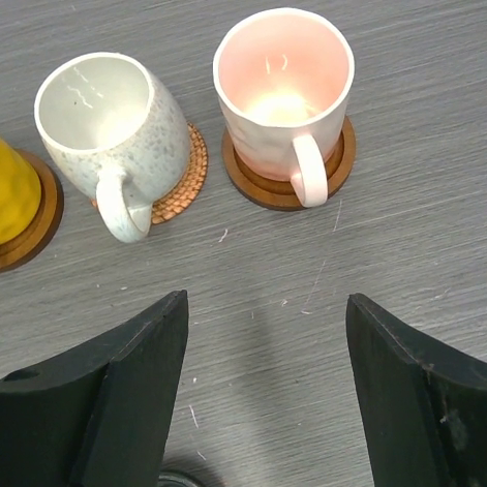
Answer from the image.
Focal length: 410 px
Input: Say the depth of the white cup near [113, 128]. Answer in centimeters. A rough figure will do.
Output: ~30cm.
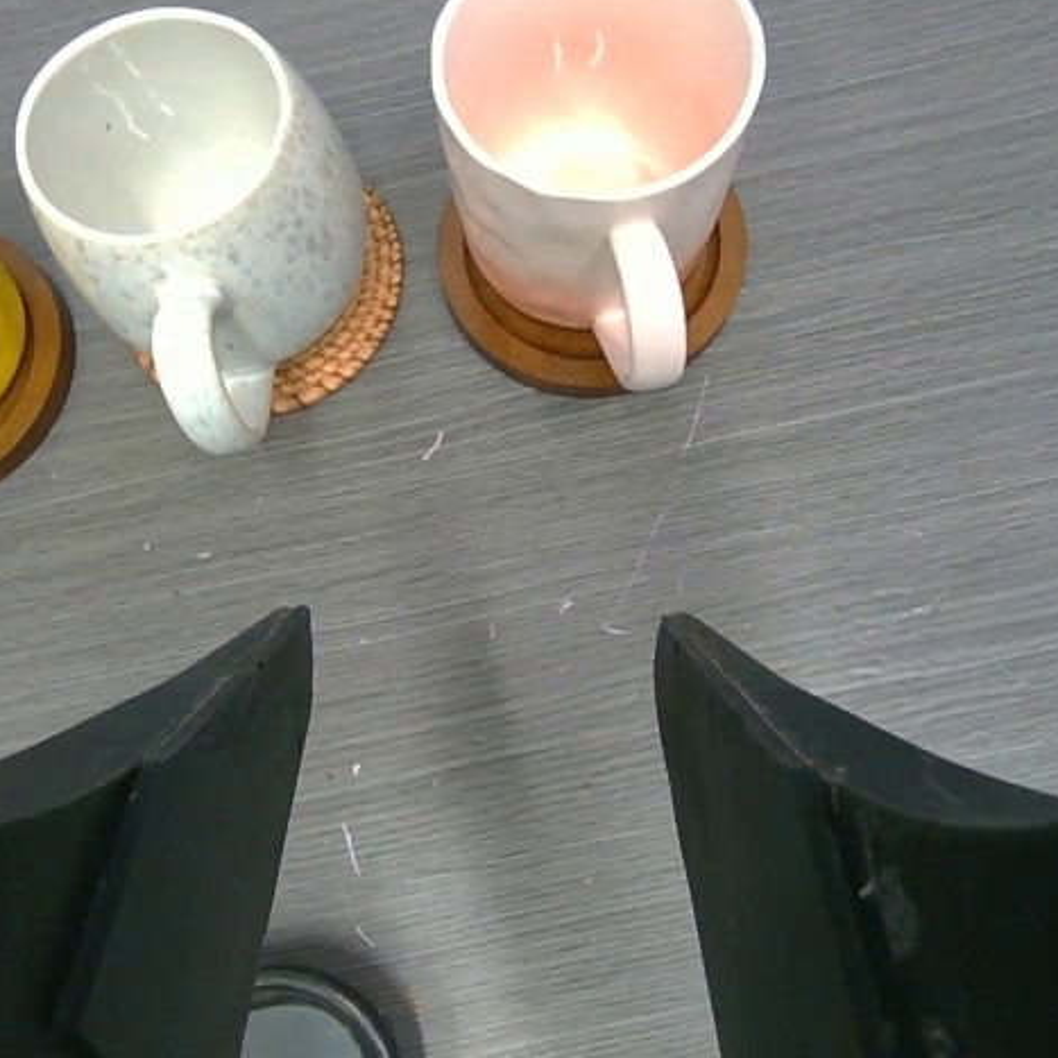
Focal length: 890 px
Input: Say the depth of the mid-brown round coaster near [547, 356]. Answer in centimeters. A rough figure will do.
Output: ~30cm.
